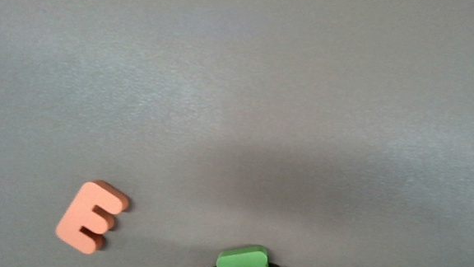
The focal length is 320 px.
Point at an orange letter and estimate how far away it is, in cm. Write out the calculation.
Location: (91, 215)
Edge pixels: (72, 246), (111, 186)
Apparent size = √((111 − 72)² + (246 − 186)²) = 72 px
True size ≈ 3.3 cm
Depth = focal length × true size ÷ apparent size = 320 × 3.3 ÷ 72 = 14.7 cm
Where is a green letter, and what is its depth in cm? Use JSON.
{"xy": [243, 261], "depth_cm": 15.0}
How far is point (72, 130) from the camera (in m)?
0.15
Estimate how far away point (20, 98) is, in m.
0.14
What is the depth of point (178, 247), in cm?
15.6
